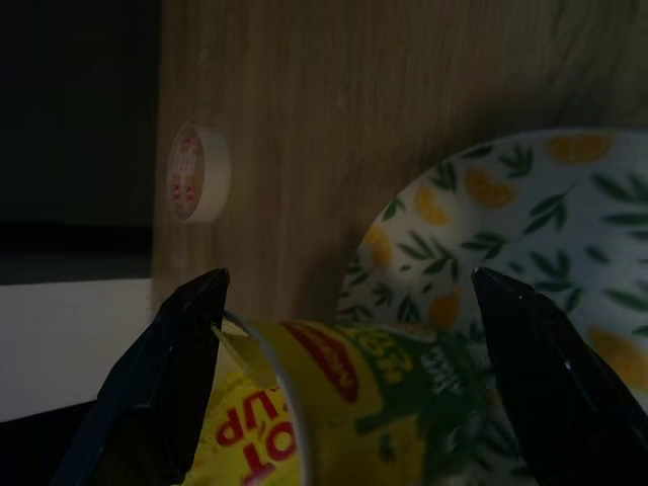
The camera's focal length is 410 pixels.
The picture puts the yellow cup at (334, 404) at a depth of 10.4 cm.
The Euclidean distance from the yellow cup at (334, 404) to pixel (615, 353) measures 9.1 cm.
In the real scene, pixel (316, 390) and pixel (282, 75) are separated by 22.9 cm, point to point.
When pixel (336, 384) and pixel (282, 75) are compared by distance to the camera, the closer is pixel (336, 384).
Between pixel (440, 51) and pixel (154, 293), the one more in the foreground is pixel (440, 51).
